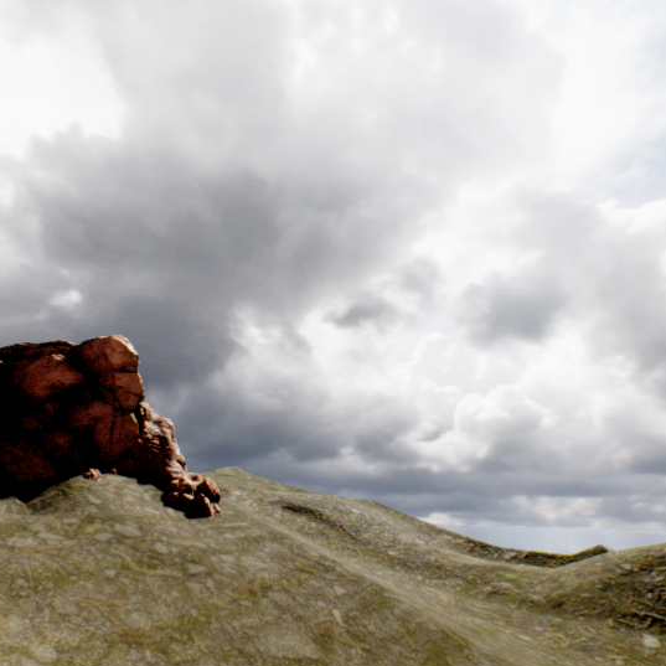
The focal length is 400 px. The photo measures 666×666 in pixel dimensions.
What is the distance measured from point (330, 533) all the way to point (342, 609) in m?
23.6

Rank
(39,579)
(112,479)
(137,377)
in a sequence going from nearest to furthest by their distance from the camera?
(39,579) < (112,479) < (137,377)

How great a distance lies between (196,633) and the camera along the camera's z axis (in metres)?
12.0

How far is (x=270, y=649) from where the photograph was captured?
12.5 meters

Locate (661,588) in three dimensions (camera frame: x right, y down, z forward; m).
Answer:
(21.13, 16.63, 26.33)

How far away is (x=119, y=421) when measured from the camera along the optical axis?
22753mm

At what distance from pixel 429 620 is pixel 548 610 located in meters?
15.9

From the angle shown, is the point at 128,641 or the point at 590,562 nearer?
the point at 128,641

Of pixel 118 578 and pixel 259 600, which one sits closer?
pixel 118 578

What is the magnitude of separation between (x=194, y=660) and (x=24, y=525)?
8.31m

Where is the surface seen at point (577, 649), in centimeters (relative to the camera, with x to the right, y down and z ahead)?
(1324, 1734, 2198)

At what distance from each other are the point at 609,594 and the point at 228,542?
2587 centimetres

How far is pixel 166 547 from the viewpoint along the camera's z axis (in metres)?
16.0

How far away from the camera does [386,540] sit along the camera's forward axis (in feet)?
126

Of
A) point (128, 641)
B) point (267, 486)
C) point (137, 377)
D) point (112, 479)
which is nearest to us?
point (128, 641)

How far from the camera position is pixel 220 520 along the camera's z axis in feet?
68.6

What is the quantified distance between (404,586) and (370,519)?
18099 millimetres

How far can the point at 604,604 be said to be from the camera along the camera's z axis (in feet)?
86.1

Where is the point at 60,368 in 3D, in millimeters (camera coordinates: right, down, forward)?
(-15479, 2139, 21781)

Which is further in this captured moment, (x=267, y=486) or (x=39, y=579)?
(x=267, y=486)

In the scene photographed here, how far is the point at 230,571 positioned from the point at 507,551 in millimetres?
50138

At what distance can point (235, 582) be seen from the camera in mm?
15465

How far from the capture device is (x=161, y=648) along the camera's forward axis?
10.9m
